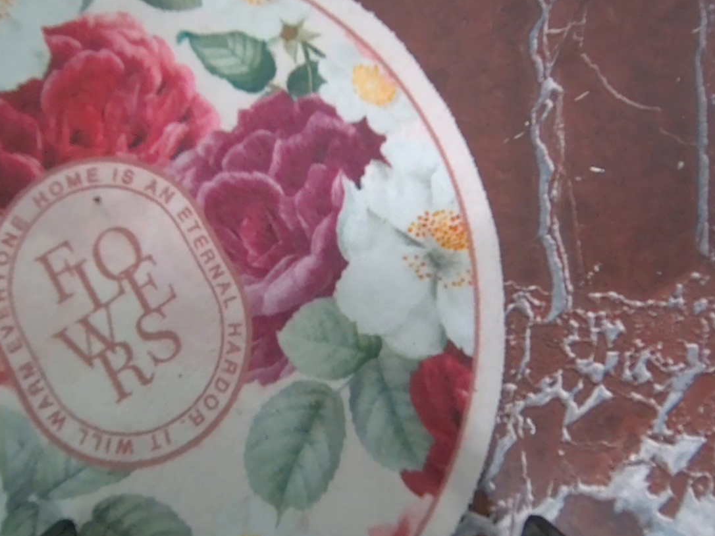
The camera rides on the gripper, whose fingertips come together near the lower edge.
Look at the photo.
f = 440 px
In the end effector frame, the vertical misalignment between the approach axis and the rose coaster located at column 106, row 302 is 3.8cm up.
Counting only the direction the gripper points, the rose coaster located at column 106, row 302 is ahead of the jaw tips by 2.9cm.
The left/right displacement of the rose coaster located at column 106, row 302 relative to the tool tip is 4.5cm to the left.
